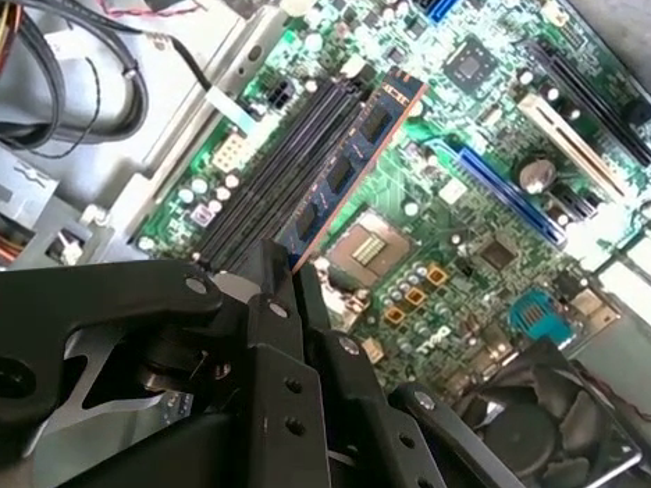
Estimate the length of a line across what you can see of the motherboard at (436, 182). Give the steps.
Real span ≈ 25.2 cm
Edges: (268, 57), (616, 316)
Span in pixels = √((616 − 268)² + (316 − 57)²) = 434 px
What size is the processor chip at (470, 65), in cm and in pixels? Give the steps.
Real span ≈ 2.2 cm
Edges: (456, 52), (485, 80)
Span in pixels = √((485 − 456)² + (80 − 52)²) = 40 px
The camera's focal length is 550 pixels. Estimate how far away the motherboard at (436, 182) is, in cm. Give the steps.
Distance from the camera = focal length × real span / span in pixels = 550 × 25.2 / 434 = 31.9 cm
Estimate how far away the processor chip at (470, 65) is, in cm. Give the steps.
Distance from the camera = focal length × real span / span in pixels = 550 × 2.2 / 40 = 30.2 cm
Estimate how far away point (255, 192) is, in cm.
31.4
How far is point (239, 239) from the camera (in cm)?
32.9
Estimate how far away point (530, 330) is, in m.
0.35
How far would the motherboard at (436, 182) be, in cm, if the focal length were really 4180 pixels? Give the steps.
Distance from the camera = focal length × real span / span in pixels = 4180 × 25.2 / 434 = 242.7 cm
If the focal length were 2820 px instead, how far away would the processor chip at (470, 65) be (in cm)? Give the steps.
Distance from the camera = focal length × real span / span in pixels = 2820 × 2.2 / 40 = 155.1 cm
